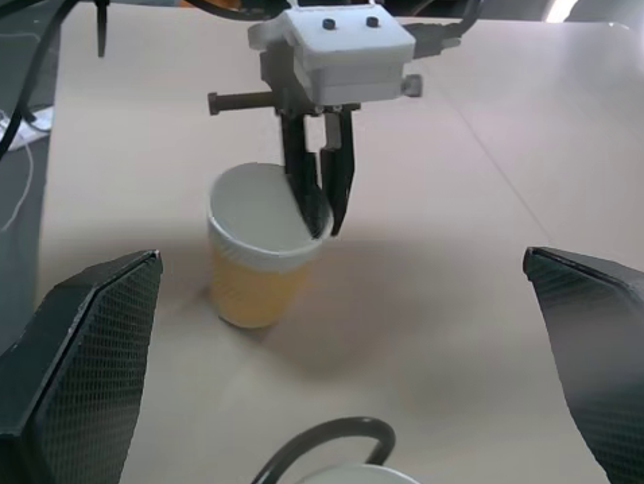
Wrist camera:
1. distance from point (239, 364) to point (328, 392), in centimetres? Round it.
6cm
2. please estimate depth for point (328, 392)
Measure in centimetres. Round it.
32cm
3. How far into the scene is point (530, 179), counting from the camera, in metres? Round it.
0.51m
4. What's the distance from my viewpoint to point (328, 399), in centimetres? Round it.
32cm
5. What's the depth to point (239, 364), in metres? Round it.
0.32m
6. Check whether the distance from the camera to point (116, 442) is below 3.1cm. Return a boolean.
false
